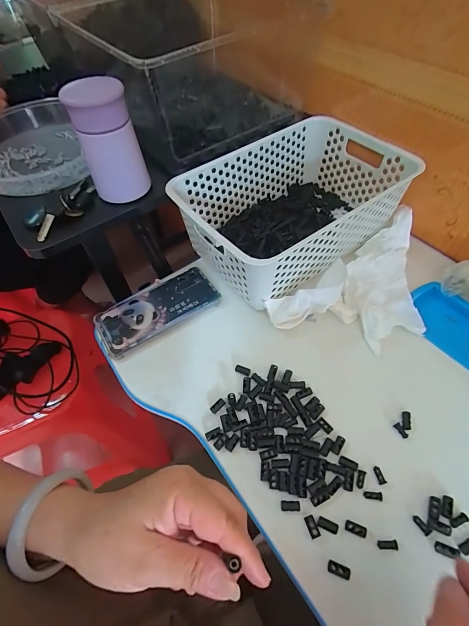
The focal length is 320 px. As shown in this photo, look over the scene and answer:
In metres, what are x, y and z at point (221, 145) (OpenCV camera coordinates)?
(-0.020, -0.260, 0.497)

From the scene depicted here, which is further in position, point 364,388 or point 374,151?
point 374,151

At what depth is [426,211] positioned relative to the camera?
0.497 meters

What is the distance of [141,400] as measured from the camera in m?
0.383

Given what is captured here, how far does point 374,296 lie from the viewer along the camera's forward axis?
0.438 metres

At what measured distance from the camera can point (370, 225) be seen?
475 millimetres

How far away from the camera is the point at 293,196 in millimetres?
589

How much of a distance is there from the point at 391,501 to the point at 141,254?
547 mm

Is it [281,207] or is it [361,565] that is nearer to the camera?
[361,565]

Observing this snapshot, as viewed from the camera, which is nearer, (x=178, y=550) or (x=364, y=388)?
(x=178, y=550)

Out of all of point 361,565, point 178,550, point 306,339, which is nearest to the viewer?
point 178,550

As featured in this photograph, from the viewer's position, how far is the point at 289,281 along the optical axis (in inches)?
16.78

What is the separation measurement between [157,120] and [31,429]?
571 millimetres

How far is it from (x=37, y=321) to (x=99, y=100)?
1.599ft

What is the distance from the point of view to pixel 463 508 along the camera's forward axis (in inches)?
11.92

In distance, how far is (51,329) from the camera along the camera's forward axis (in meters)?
0.665

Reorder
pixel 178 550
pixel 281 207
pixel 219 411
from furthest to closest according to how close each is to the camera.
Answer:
pixel 281 207 → pixel 219 411 → pixel 178 550

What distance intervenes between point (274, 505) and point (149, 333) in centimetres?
24.7

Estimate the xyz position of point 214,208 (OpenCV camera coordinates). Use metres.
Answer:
(-0.033, -0.168, 0.518)

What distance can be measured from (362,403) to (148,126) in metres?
0.518

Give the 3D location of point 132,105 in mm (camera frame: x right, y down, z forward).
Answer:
(-169, -343, 530)

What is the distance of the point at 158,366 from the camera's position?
1.363 feet
